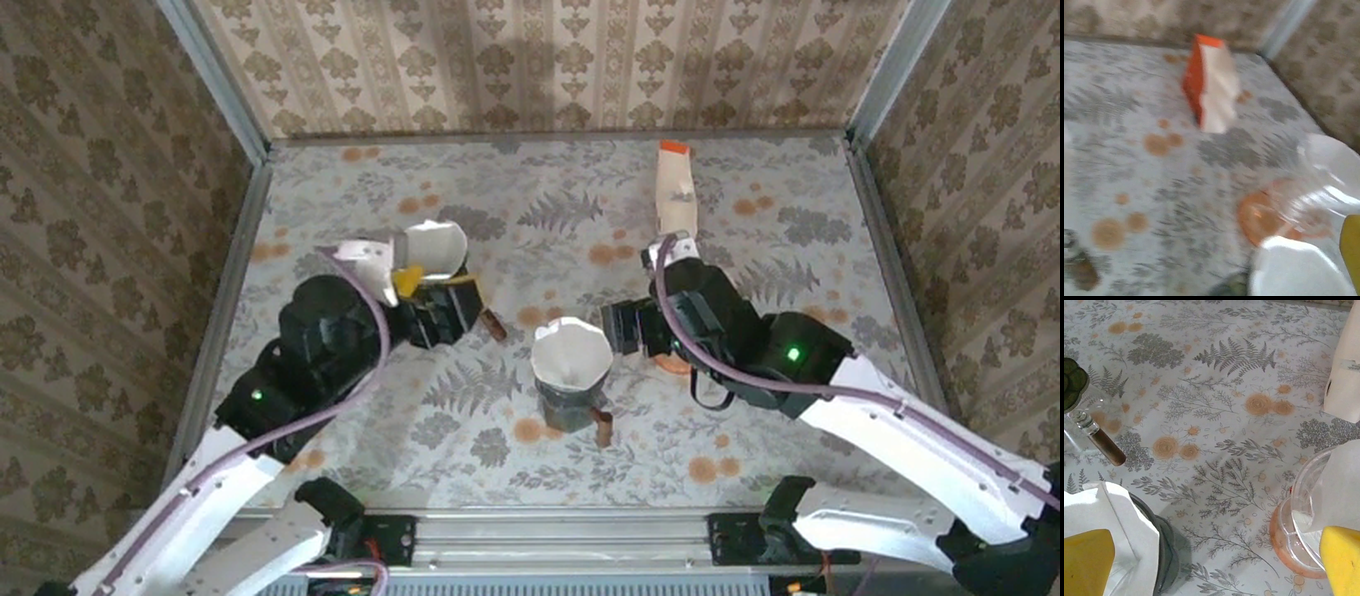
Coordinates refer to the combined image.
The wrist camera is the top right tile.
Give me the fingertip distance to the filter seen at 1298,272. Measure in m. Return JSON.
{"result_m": 0.225}
